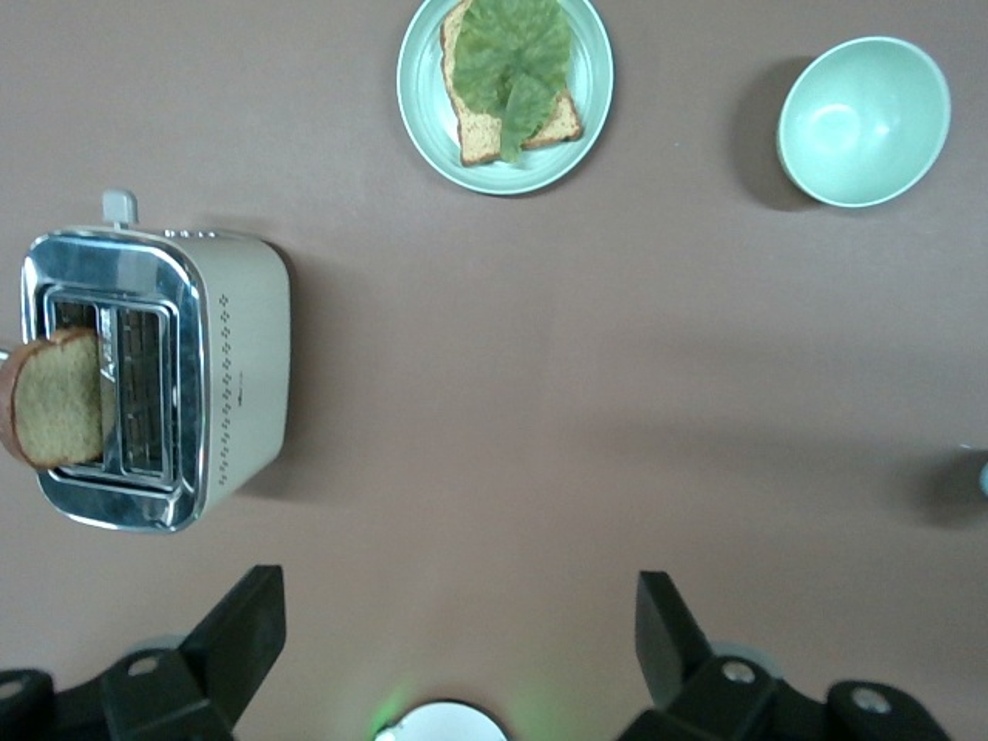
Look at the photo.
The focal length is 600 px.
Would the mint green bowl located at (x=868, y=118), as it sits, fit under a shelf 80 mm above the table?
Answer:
yep
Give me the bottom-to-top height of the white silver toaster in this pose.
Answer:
As it sits, the white silver toaster is 177 mm tall.
